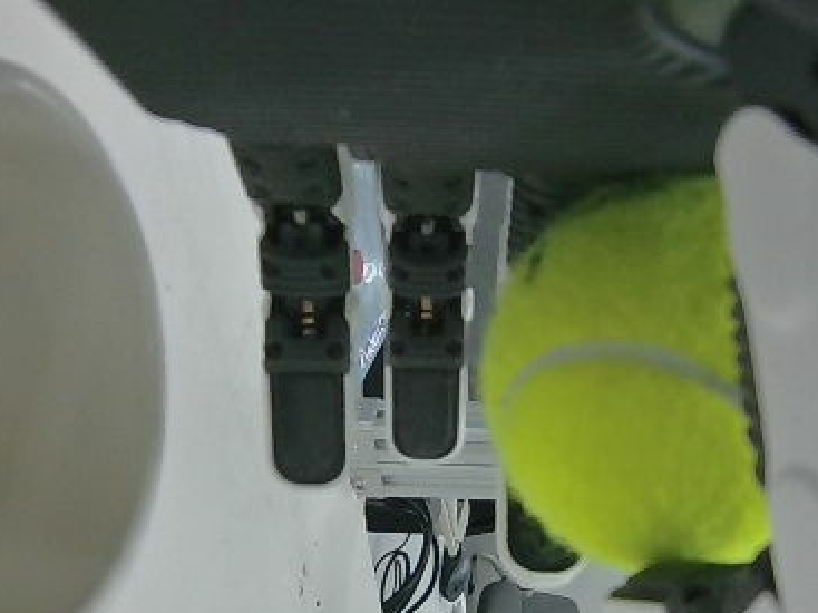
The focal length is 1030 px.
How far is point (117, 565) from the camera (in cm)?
19.5
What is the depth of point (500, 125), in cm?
9.9
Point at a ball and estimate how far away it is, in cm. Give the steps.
Position in the image: (627, 371)
Endpoints: (587, 196), (641, 573)
Size in the image = sqrt((641 - 587)^2 + (573 - 196)^2) = 381 px
Actual size: about 4.5 cm
Depth = focal length * actual size / size in the image = 1030 * 4.5 / 381 = 12.2 cm
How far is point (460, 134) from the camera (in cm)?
10.1
